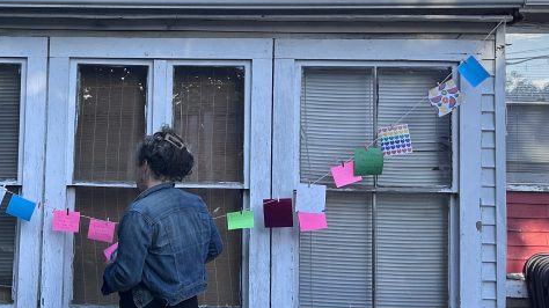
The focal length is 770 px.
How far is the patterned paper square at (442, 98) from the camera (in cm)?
444.9
